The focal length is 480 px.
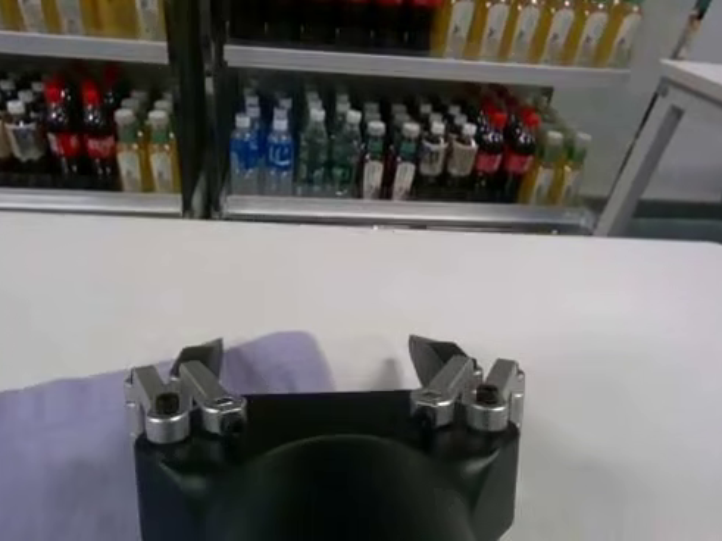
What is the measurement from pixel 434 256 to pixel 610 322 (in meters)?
0.10

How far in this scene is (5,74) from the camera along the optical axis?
3.583 feet

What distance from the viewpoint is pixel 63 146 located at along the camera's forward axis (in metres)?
1.00

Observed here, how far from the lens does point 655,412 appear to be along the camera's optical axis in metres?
0.22

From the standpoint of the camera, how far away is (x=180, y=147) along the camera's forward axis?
996mm

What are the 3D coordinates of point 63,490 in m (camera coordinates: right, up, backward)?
(-0.101, -0.074, -0.155)

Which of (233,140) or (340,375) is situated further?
(233,140)

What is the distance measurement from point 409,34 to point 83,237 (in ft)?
3.10

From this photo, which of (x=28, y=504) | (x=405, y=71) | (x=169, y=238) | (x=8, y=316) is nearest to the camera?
(x=28, y=504)

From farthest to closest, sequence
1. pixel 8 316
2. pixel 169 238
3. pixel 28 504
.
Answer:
pixel 169 238 > pixel 8 316 > pixel 28 504

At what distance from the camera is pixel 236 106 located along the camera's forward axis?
114.1 cm

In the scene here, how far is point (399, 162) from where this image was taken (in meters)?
1.14

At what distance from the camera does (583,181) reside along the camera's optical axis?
4.068 feet

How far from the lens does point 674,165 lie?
2.03m

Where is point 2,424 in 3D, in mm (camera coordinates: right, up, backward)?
(-133, -57, -169)

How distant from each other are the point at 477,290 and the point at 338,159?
905 mm

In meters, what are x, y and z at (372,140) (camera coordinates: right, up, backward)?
(0.025, 0.298, -1.109)

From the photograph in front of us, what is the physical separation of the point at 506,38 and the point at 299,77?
1.645 feet

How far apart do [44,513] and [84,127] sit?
1.05 m

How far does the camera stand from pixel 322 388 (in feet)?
0.67

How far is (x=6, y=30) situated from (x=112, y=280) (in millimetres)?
970

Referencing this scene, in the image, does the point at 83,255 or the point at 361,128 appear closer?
the point at 83,255
